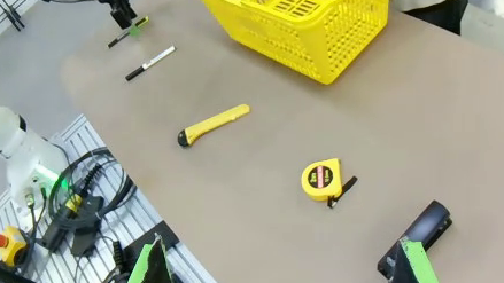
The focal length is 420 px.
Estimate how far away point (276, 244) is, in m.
0.592
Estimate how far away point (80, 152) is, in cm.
104.4
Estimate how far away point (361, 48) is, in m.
0.729
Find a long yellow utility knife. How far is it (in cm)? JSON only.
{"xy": [187, 136], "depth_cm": 74.5}
